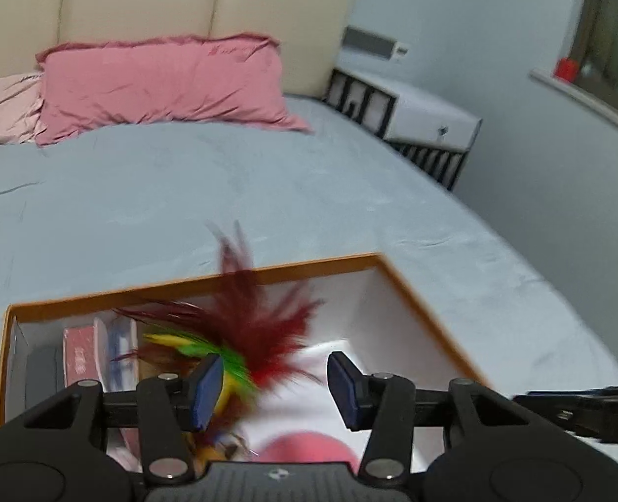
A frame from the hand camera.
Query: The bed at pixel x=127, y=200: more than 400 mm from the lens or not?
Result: Yes.
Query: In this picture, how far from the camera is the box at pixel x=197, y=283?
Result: The depth of the box at pixel x=197, y=283 is 243 mm.
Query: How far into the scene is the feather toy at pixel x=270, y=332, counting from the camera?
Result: The camera sees the feather toy at pixel x=270, y=332 at a depth of 254 mm.
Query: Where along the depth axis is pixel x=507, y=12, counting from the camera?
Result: The range from the camera to pixel x=507, y=12 is 1150 mm.
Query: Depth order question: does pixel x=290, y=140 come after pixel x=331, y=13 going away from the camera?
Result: No.
